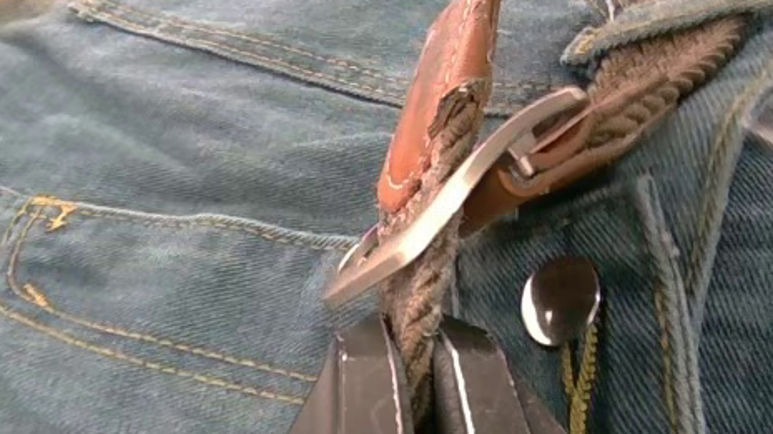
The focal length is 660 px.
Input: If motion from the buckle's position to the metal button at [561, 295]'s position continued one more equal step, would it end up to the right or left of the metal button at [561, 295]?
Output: right
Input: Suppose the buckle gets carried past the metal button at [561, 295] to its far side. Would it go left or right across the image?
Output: right
